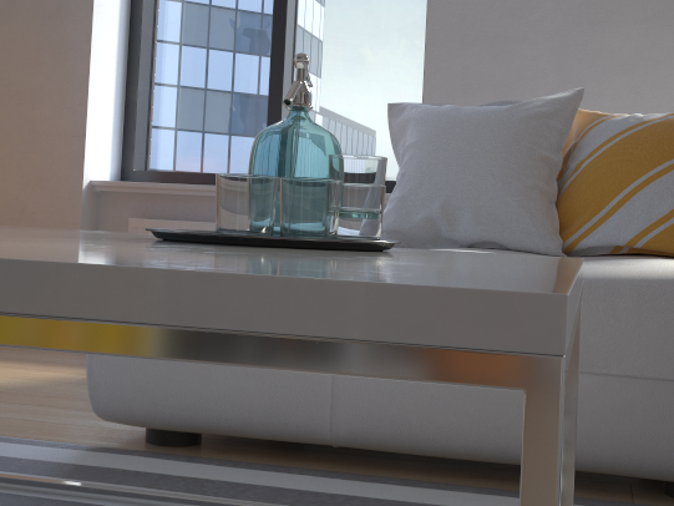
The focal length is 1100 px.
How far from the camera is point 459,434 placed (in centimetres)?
207

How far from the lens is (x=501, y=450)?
207 centimetres

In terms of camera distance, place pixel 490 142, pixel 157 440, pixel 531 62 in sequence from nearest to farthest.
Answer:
pixel 157 440 < pixel 490 142 < pixel 531 62

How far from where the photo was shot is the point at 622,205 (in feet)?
8.46

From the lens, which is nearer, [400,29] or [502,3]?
[502,3]

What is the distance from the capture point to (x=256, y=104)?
14.9 ft

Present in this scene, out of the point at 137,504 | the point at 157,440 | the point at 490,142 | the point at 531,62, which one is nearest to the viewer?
the point at 137,504

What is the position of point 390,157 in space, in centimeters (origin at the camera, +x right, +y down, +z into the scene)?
(21, -38, 443)

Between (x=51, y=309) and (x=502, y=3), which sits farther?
(x=502, y=3)

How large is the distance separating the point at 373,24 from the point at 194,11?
0.77 m

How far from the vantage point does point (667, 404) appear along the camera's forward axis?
1981 millimetres

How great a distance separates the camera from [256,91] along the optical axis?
4.55 metres

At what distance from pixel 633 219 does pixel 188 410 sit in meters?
1.11

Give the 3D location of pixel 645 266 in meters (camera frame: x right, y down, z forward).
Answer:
(0.58, 0.02, 2.09)

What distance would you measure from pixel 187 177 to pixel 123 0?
0.77 meters

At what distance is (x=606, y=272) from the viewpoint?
6.78 feet

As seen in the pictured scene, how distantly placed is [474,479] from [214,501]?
61cm

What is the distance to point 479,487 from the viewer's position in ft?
6.71

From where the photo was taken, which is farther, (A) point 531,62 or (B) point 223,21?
(B) point 223,21

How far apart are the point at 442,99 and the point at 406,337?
337cm

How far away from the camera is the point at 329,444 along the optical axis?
7.13 feet

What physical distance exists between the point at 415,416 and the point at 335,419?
155 mm

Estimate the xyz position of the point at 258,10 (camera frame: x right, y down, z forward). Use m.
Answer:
(-0.33, -1.01, 4.55)
